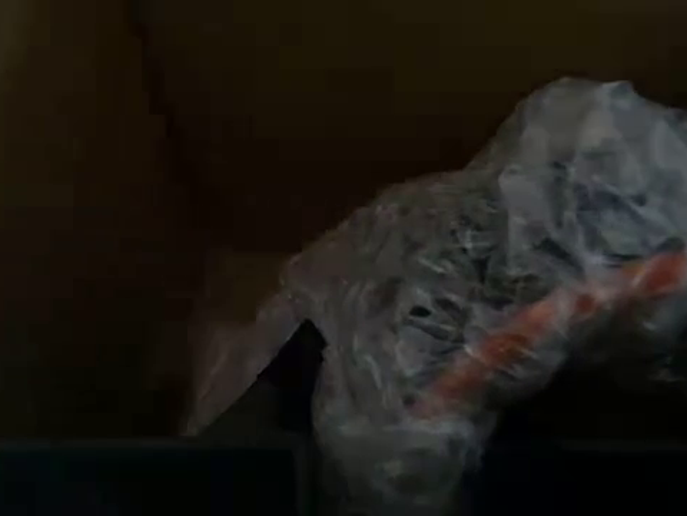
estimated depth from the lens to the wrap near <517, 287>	6.2 centimetres
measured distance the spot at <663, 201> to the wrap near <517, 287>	2.2 centimetres
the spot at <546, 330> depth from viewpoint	6.1 centimetres
